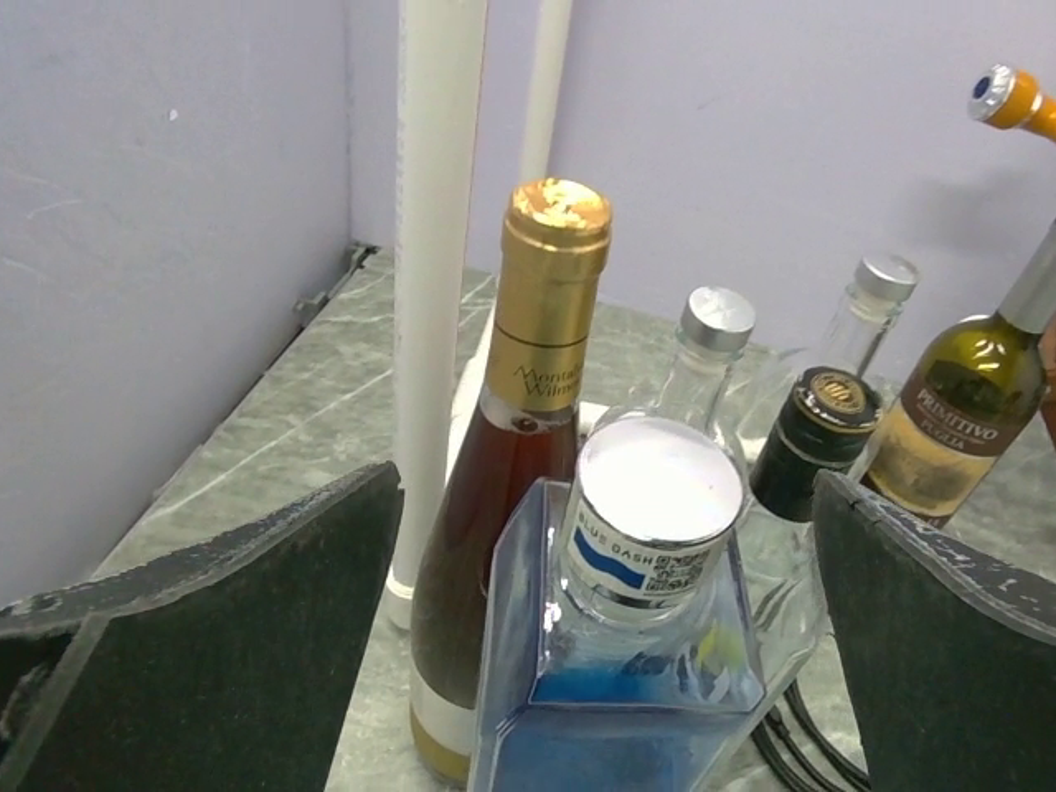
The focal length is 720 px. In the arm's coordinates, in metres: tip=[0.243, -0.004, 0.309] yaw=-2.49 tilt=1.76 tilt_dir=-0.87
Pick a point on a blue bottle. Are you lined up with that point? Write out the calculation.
Blue bottle: pixel (619, 697)
Where the gripper would land if lowered vertically: (606, 483)
Error right in the image: about 0.012 m
Error up in the image: about -0.027 m
Image right, in the arm's axes = (cos(yaw), sin(yaw)) = (cos(-2.49), sin(-2.49)) = (-0.795, -0.606)
Image up, in the arm's axes = (-sin(yaw), cos(yaw)) = (0.606, -0.795)
Move = error right * image right + error up * image up = 0.012 * (-0.795, -0.606) + (-0.027) * (0.606, -0.795) = (-0.026, 0.014) m
New position = tip + move = (0.243, -0.004) + (-0.026, 0.014) = (0.217, 0.010) m
Length of the move = sqrt((-0.026)^2 + 0.014^2) = 0.030 m
Lined up (within 0.02 m)? 0.030 >= 0.02, so no
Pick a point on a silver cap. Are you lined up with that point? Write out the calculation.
Silver cap: pixel (716, 317)
Where the gripper would land if lowered vertically: (606, 483)
Error right in the image: about 0.055 m
Error up in the image: about 0.166 m
Image right, in the arm's axes = (cos(yaw), sin(yaw)) = (cos(-2.49), sin(-2.49)) = (-0.795, -0.606)
Image up, in the arm's axes = (-sin(yaw), cos(yaw)) = (0.606, -0.795)
Move = error right * image right + error up * image up = 0.055 * (-0.795, -0.606) + 0.166 * (0.606, -0.795) = (0.057, -0.165) m
New position = tip + move = (0.243, -0.004) + (0.057, -0.165) = (0.300, -0.169) m
Length of the move = sqrt(0.057^2 + (-0.165)^2) = 0.175 m
Lined up (within 0.02 m)? 0.175 >= 0.02, so no
